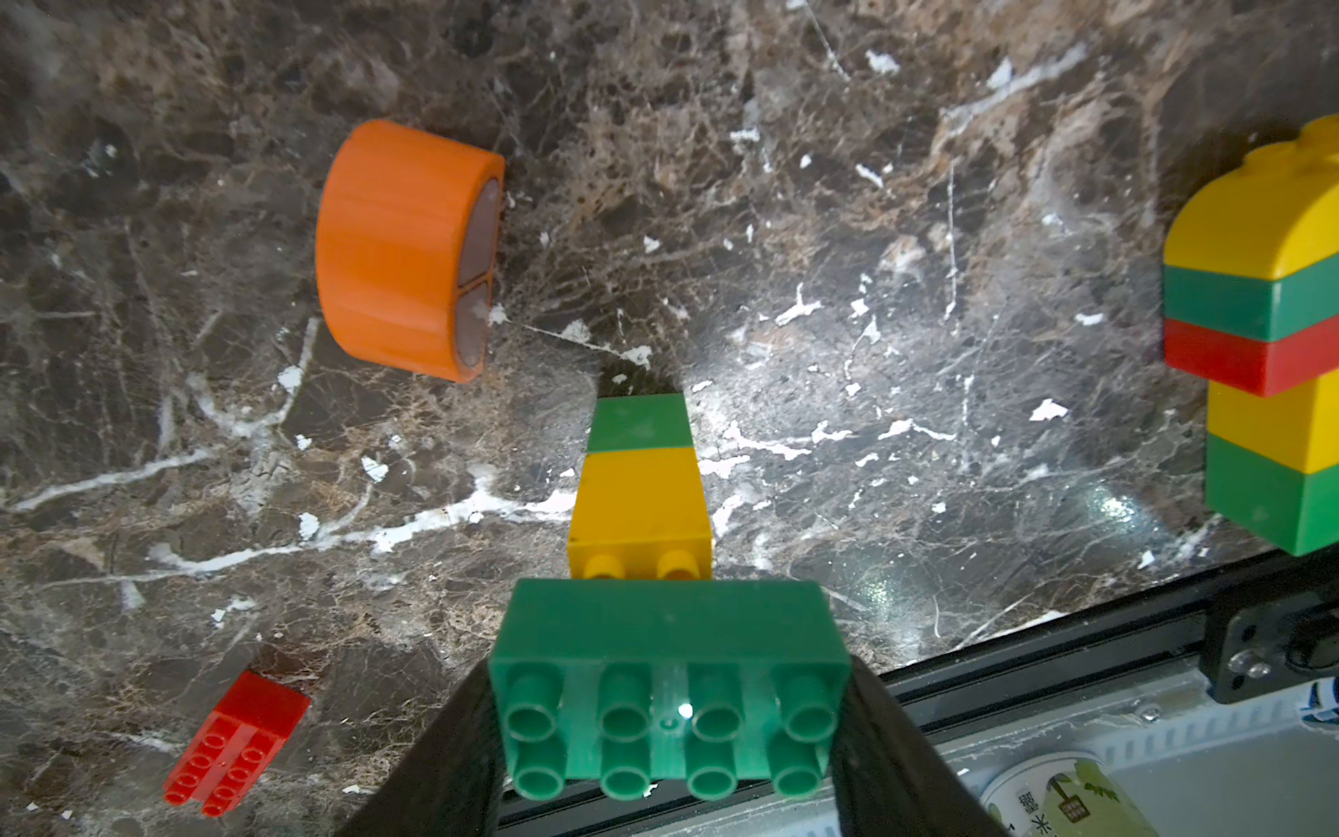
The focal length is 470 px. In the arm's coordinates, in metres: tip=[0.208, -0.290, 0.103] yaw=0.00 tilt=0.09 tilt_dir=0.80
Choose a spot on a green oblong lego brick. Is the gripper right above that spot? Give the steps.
Green oblong lego brick: pixel (670, 687)
Where the gripper would land: (664, 684)
Offset right in the image ≈ 0.000 m
Offset up in the image ≈ 0.013 m
Image right, in the arm's axes = (cos(yaw), sin(yaw)) = (cos(0.00), sin(0.00)) = (1.000, 0.000)
Image up, in the arm's axes = (-sin(yaw), cos(yaw)) = (0.000, 1.000)
Move = offset right · image right + offset up · image up = 0.000 · (1.000, 0.000) + 0.013 · (0.000, 1.000) = (0.000, 0.013) m
Goal = tip + move = (0.208, -0.290) + (0.000, 0.013) = (0.208, -0.277) m
Distance to move = √(0.000² + 0.013²) = 0.013 m
Lined up (within 0.02 m)? 0.013 < 0.02, so yes
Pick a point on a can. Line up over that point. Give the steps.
Can: pixel (1065, 805)
Where the gripper would land: (664, 684)
Offset right in the image ≈ 0.219 m
Offset up in the image ≈ -0.190 m
Image right, in the arm's axes = (cos(yaw), sin(yaw)) = (cos(0.00), sin(0.00)) = (1.000, 0.000)
Image up, in the arm's axes = (-sin(yaw), cos(yaw)) = (0.000, 1.000)
Move = offset right · image right + offset up · image up = 0.219 · (1.000, 0.000) + (-0.190) · (0.000, 1.000) = (0.219, -0.190) m
Goal = tip + move = (0.208, -0.290) + (0.219, -0.190) = (0.427, -0.480) m
Distance to move = √(0.219² + (-0.190)²) = 0.290 m
Lined up before moving (within 0.02 m)? 0.290 ≥ 0.02, so no
